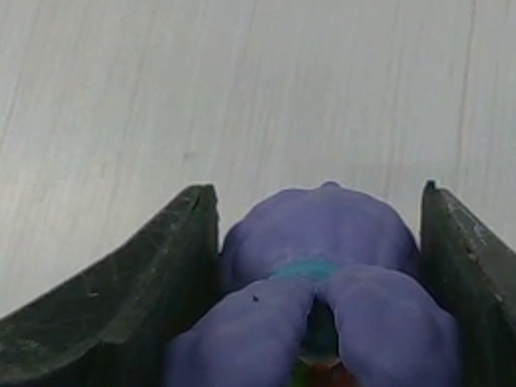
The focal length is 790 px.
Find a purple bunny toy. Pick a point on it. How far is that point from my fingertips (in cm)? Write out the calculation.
Where the fingertips would meet: at (319, 200), depth ≈ 14.9 cm
Purple bunny toy: at (325, 332), depth ≈ 10.1 cm
Ahead = object depth - fingertip depth = 10.1 - 14.9 = -4.8 cm
Right of the fingertips ≈ 0.1 cm
Down from the fingertips ≈ 1.1 cm
Distance = sqrt(ahead^2 + right^2 + down^2) = sqrt((-4.8)^2 + 0.1^2 + 1.1^2) = 4.9 cm
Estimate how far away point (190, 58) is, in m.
0.20
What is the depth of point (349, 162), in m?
0.18
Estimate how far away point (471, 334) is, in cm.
8.8
